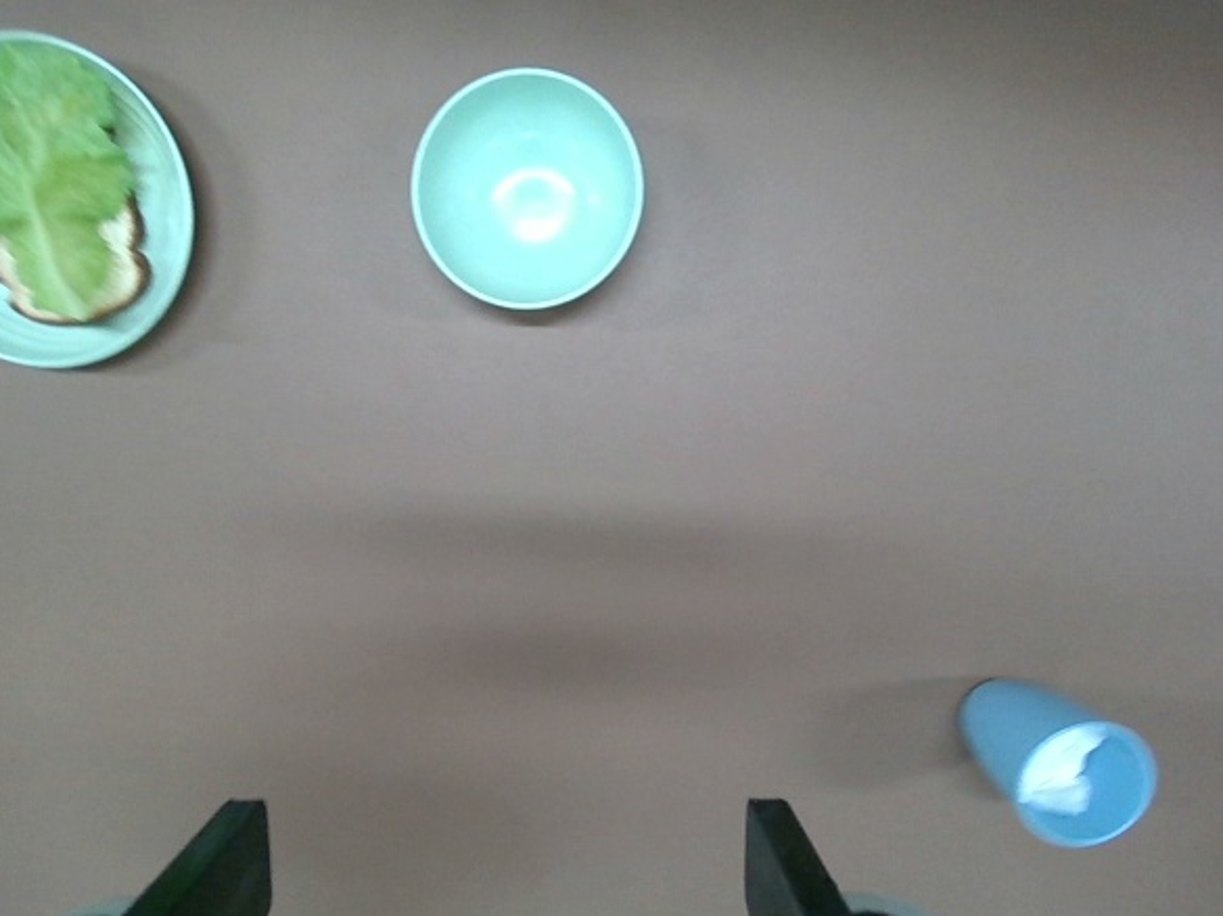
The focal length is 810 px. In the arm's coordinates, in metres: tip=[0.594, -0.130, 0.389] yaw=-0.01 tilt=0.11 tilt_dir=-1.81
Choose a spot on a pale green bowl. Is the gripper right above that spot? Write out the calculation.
Pale green bowl: pixel (527, 166)
Going straight down, the gripper lands at: (560, 488)
Error right in the image ≈ -0.016 m
Error up in the image ≈ 0.206 m
Image right, in the arm's axes = (cos(yaw), sin(yaw)) = (cos(-0.01), sin(-0.01)) = (1.000, -0.010)
Image up, in the arm's axes = (-sin(yaw), cos(yaw)) = (0.010, 1.000)
Move = error right * image right + error up * image up = -0.016 * (1.000, -0.010) + 0.206 * (0.010, 1.000) = (-0.014, 0.206) m
New position = tip + move = (0.594, -0.130) + (-0.014, 0.206) = (0.580, 0.076) m
Length of the move = sqrt((-0.014)^2 + 0.206^2) = 0.206 m
Lined up (within 0.02 m)? 0.206 >= 0.02, so no
